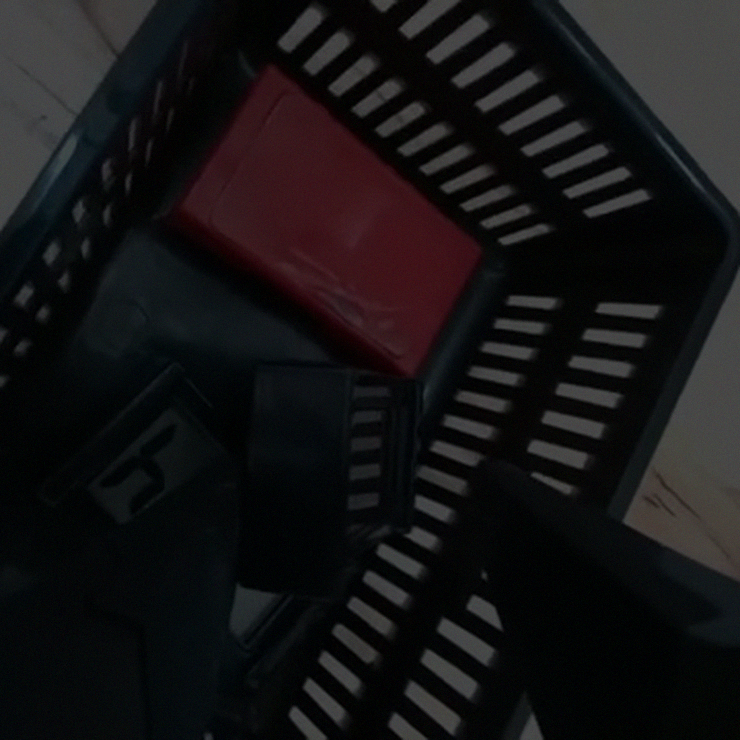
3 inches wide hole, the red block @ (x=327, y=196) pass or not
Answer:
Yes
